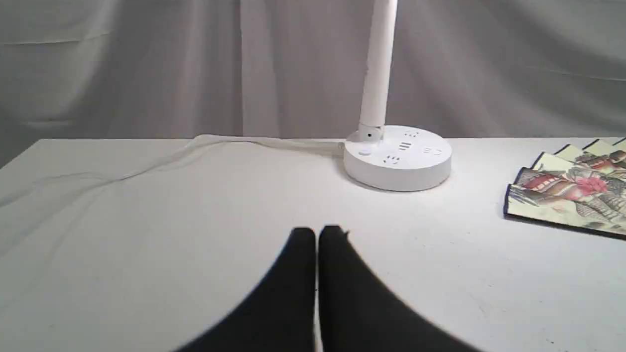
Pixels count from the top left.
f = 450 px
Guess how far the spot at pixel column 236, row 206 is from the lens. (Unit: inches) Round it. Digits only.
21
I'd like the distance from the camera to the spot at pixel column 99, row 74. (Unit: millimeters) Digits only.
1447
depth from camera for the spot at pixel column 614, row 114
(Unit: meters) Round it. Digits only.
1.51
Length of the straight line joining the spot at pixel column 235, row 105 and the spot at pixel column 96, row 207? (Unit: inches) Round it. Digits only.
37
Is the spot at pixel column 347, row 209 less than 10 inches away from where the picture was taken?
no
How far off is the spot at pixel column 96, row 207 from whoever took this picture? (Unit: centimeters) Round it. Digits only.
53
